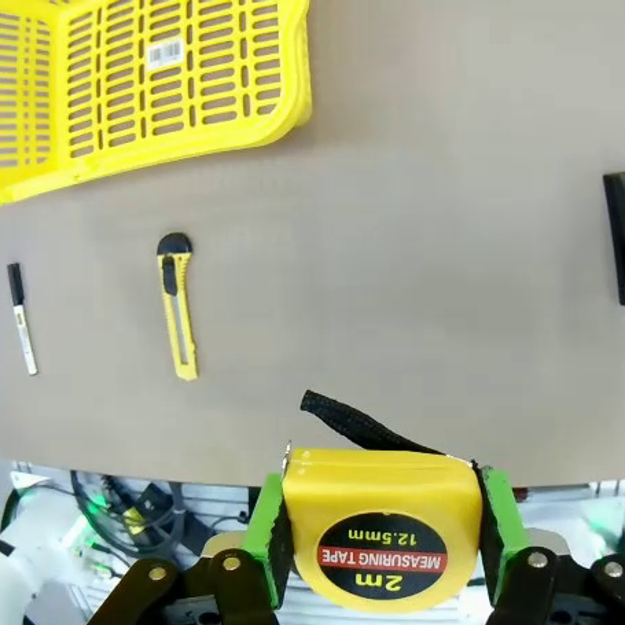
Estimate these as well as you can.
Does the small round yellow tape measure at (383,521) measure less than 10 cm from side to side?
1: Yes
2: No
1: Yes
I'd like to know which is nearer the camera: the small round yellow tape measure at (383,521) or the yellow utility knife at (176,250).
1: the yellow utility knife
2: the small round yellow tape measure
2: the small round yellow tape measure
